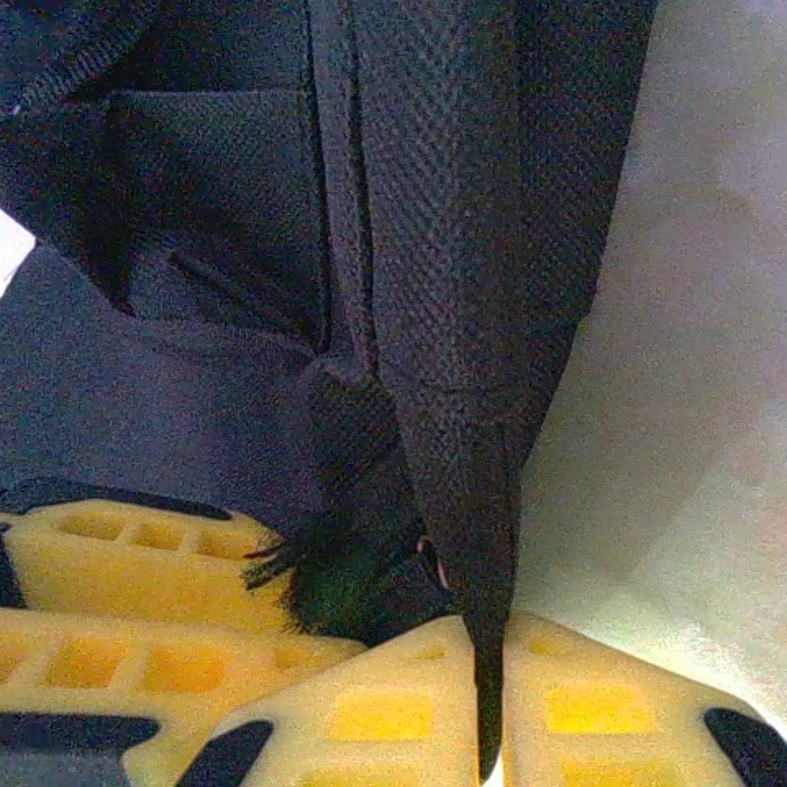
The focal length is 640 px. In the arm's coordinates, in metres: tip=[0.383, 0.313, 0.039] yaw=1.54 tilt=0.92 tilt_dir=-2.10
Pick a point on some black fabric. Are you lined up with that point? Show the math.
Black fabric: at (243, 299)
Where the gripper would land if lowered straight down: (597, 600)
Gap right in the picture: about -0.059 m
Gap up in the picture: about 0.056 m
Picture right, in the arm's axes = (cos(yaw), sin(yaw)) = (cos(1.54), sin(1.54)) = (0.031, 1.000)
Picture up, in the arm's axes = (-sin(yaw), cos(yaw)) = (-1.000, 0.031)
Move = gap right * picture right + gap up * picture up = -0.059 * (0.031, 1.000) + 0.056 * (-1.000, 0.031) = (-0.058, -0.057) m
Goal = tip + move = (0.383, 0.313) + (-0.058, -0.057) = (0.325, 0.256) m
Distance to move = sqrt((-0.058)^2 + (-0.057)^2) = 0.081 m
Lined up (within 0.02 m)? 0.081 >= 0.02, so no
